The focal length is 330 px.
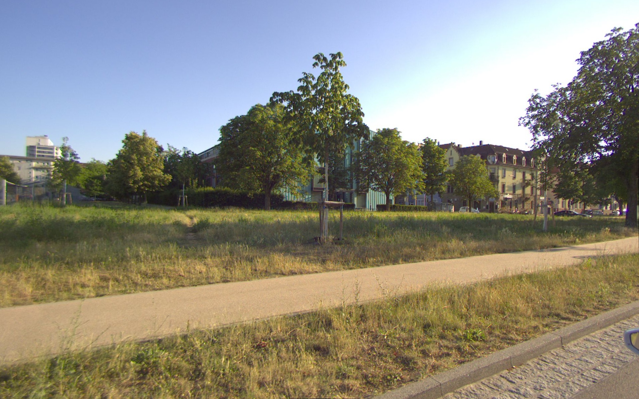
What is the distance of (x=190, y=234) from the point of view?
12777 millimetres

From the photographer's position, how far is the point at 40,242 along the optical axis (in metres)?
8.11

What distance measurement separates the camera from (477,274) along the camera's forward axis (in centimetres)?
677

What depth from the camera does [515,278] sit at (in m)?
6.26

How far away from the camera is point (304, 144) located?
7.99 metres

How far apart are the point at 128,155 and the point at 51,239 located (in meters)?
34.8

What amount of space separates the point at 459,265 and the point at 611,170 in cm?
2024

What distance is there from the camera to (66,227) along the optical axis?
9.23 meters

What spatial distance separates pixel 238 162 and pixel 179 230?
22.7m

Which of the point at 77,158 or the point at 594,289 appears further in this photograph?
the point at 77,158

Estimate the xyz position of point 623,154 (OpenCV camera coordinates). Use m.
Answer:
(18.10, -2.72, 19.70)

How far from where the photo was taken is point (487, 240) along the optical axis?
10.6 m

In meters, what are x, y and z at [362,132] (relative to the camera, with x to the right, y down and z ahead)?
(1.06, -1.74, 8.58)

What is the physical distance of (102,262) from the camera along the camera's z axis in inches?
235

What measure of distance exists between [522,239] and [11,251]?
564 inches

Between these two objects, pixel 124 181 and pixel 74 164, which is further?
pixel 124 181

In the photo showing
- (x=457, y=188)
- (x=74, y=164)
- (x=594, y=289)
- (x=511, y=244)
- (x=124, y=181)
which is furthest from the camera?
(x=457, y=188)

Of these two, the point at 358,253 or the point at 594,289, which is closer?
the point at 594,289

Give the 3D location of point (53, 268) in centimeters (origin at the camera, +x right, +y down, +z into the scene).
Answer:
(-465, 110, 566)

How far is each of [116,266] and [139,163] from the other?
125 ft

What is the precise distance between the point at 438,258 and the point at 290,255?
12.5ft

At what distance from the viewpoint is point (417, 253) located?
848cm

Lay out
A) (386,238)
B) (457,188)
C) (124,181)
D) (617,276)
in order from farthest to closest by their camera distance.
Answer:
(457,188) > (124,181) > (386,238) > (617,276)
